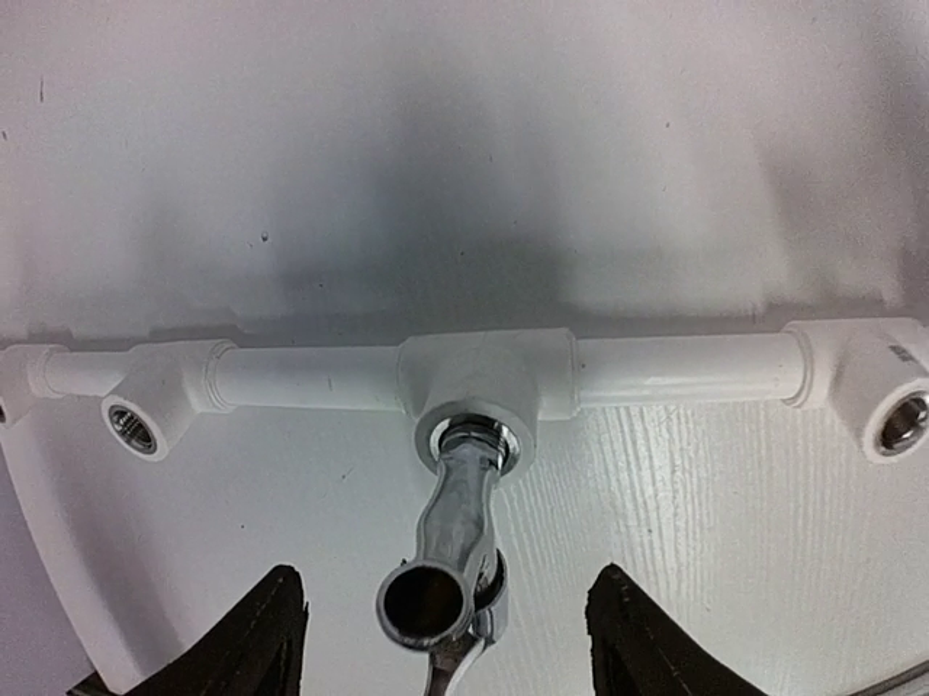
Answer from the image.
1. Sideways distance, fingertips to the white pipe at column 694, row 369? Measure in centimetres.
8.4 cm right.
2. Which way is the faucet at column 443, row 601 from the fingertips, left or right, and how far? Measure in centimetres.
0.2 cm left.
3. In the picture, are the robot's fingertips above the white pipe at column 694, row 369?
No.
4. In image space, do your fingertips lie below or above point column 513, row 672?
Above.
